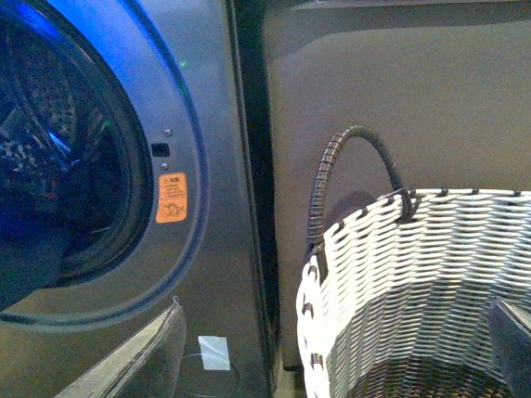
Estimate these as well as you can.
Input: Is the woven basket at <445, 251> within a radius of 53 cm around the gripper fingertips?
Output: Yes.
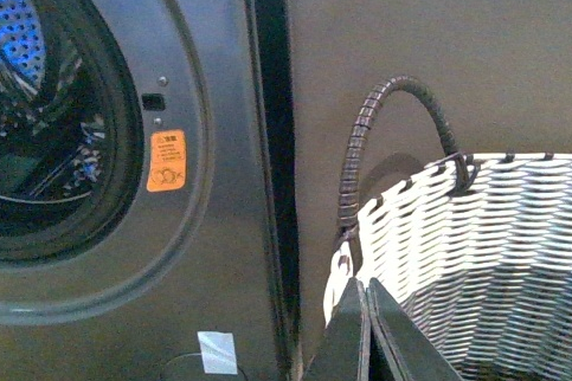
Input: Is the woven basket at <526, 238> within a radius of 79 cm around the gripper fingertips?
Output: Yes.
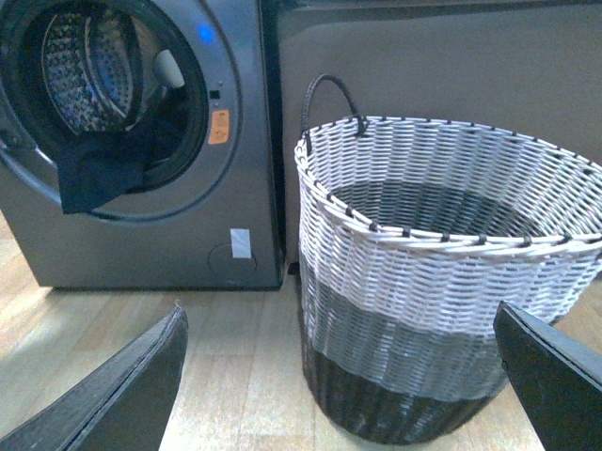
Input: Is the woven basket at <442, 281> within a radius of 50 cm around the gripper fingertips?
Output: Yes.
